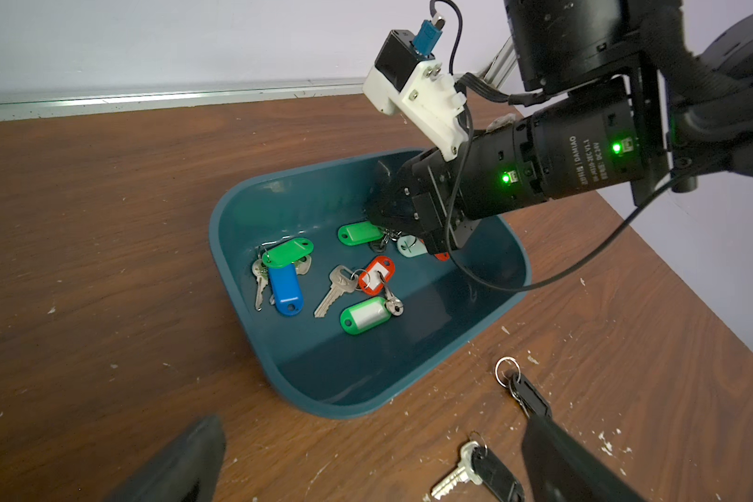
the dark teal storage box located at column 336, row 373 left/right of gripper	left
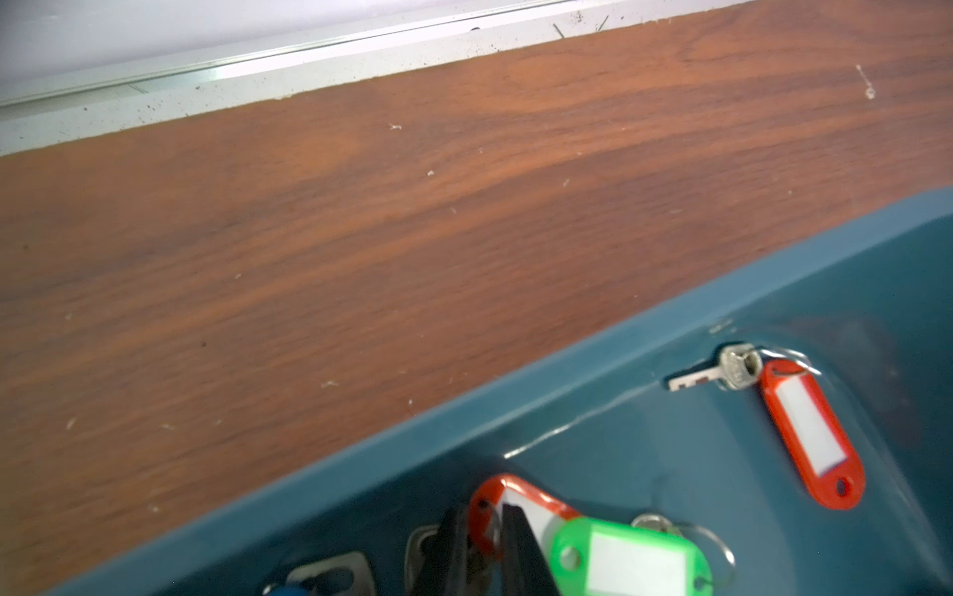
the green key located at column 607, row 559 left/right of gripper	right
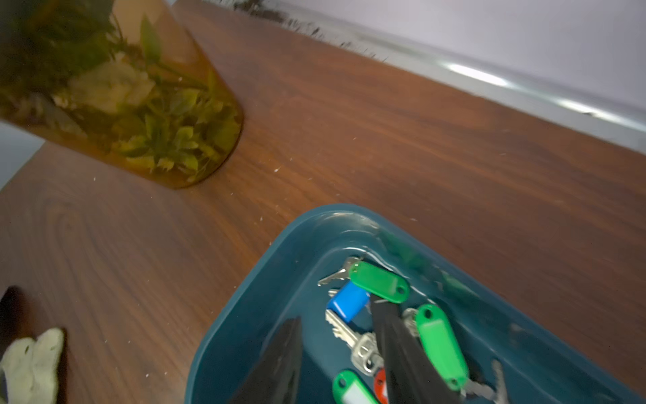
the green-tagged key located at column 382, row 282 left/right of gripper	right
